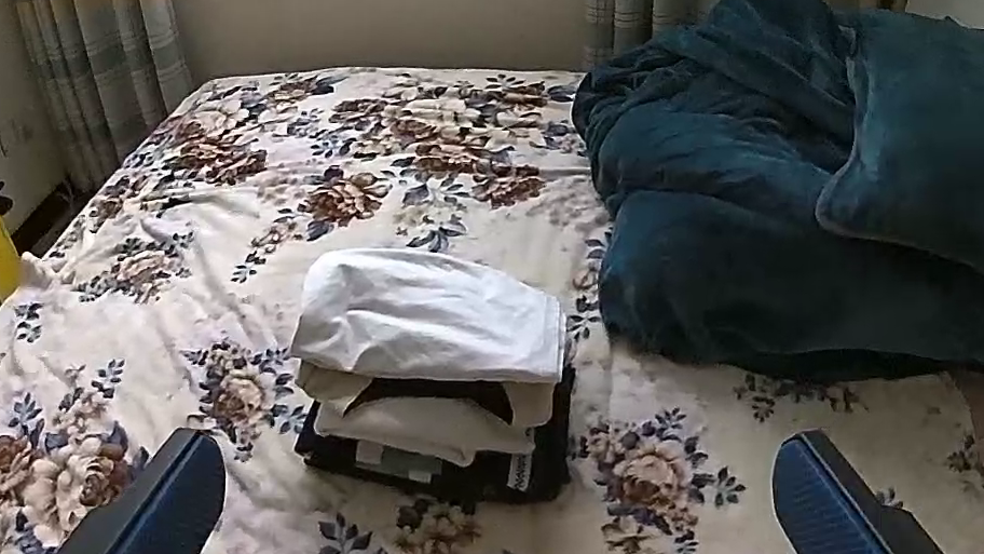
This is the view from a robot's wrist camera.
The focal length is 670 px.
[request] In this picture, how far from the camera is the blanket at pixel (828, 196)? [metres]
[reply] It's about 0.786 m away.
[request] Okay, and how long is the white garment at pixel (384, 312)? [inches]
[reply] 11.9 in, roughly.
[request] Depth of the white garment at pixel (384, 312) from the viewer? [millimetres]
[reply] About 750 mm from the camera.
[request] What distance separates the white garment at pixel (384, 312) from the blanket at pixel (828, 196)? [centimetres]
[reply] I'd say 57.6 cm.
